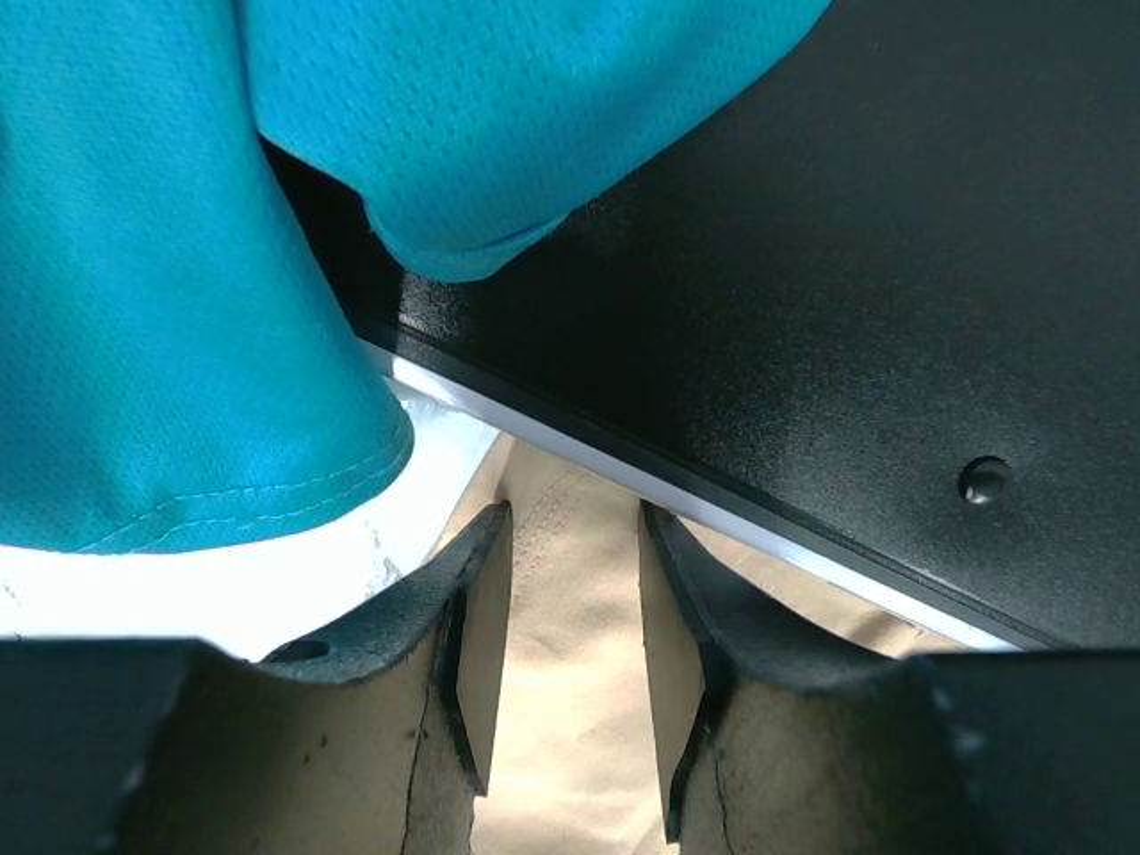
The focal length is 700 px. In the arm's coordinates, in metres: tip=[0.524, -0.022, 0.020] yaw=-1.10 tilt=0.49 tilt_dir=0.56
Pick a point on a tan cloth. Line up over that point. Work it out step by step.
Tan cloth: at (576, 773)
Spot straight below the gripper: (573, 509)
Offset right in the image ≈ -0.001 m
Offset up in the image ≈ -0.085 m
Image right, in the arm's axes = (cos(yaw), sin(yaw)) = (cos(-1.10), sin(-1.10)) = (0.454, -0.891)
Image up, in the arm's axes = (-sin(yaw), cos(yaw)) = (0.891, 0.454)
Move = offset right × image right + offset up × image up = -0.001 × (0.454, -0.891) + (-0.085) × (0.891, 0.454) = (-0.076, -0.038) m
Goal = tip + move = (0.524, -0.022) + (-0.076, -0.038) = (0.448, -0.060) m
Length of the move = √((-0.076)² + (-0.038)²) = 0.085 m
Lined up to begin with (within 0.02 m)? 0.085 ≥ 0.02, so no
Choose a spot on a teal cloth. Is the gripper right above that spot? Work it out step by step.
Teal cloth: at (196, 405)
Spot straight below the gripper: (573, 509)
Offset right in the image ≈ -0.050 m
Offset up in the image ≈ 0.040 m
Image right, in the arm's axes = (cos(yaw), sin(yaw)) = (cos(-1.10), sin(-1.10)) = (0.454, -0.891)
Image up, in the arm's axes = (-sin(yaw), cos(yaw)) = (0.891, 0.454)
Move = offset right × image right + offset up × image up = -0.050 × (0.454, -0.891) + 0.040 × (0.891, 0.454) = (0.013, 0.063) m
Goal = tip + move = (0.524, -0.022) + (0.013, 0.063) = (0.537, 0.041) m
Length of the move = √(0.013² + 0.063²) = 0.064 m
Lined up (within 0.02 m)? 0.064 ≥ 0.02, so no
